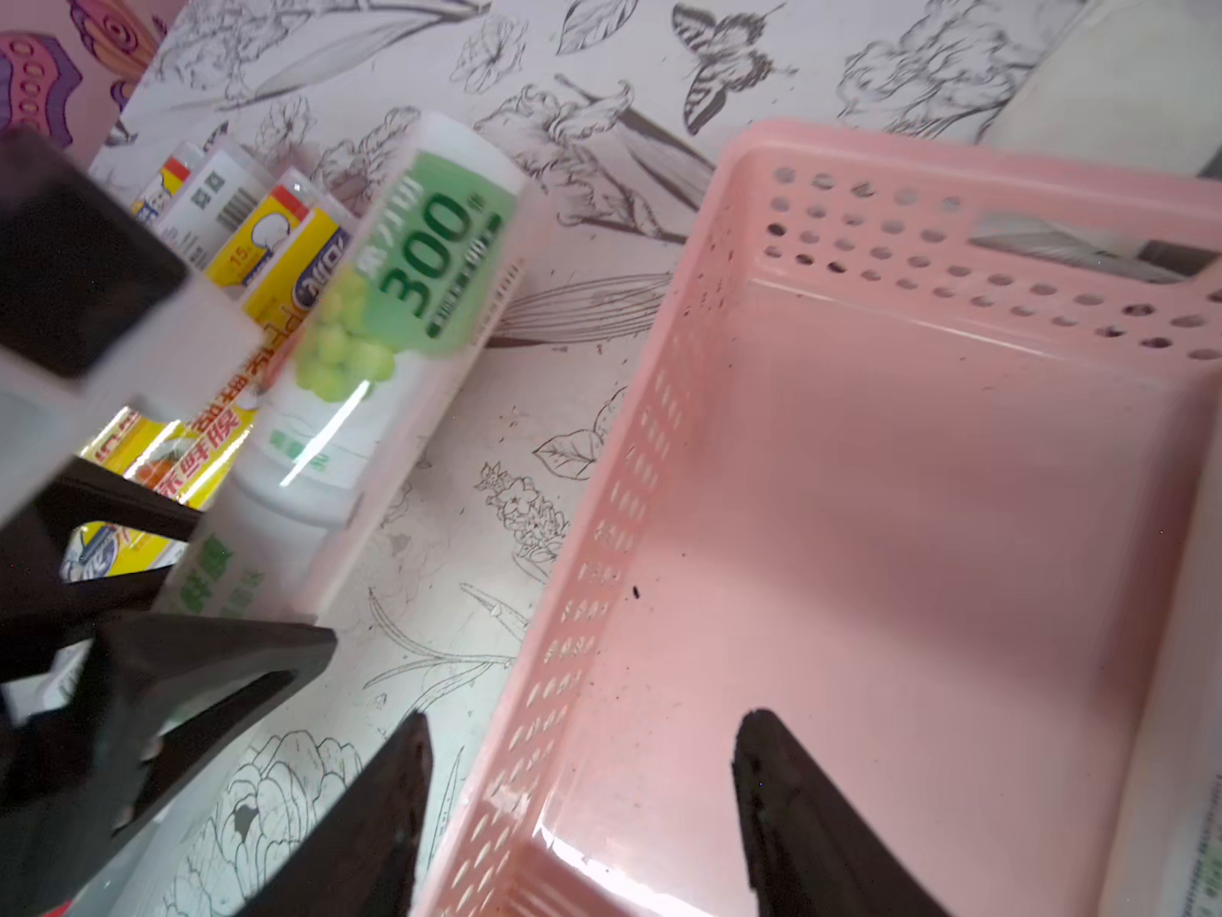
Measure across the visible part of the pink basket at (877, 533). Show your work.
Real size ~ 21.7 cm
Edges: (606, 453), (1147, 676)
Size in the image = sqrt((1147 - 606)**2 + (676 - 453)**2) = 585 px
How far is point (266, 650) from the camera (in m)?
0.138
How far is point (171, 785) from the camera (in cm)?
13.0
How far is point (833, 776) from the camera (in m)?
0.207
